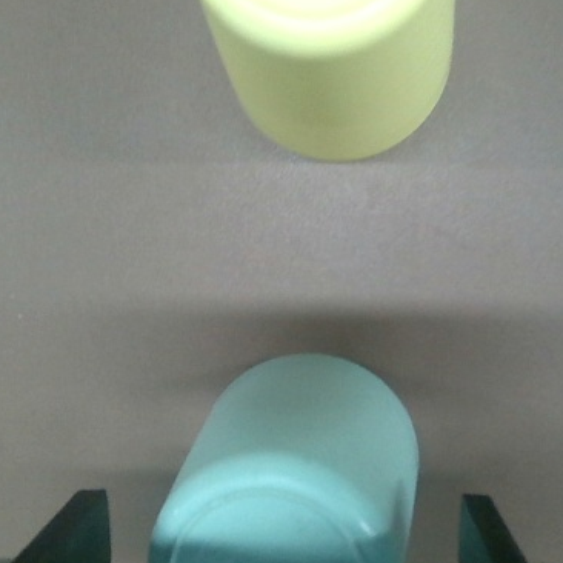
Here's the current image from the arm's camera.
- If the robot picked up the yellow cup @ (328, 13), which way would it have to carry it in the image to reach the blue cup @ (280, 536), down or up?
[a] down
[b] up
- [a]
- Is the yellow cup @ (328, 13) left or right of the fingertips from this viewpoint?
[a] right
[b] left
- [a]
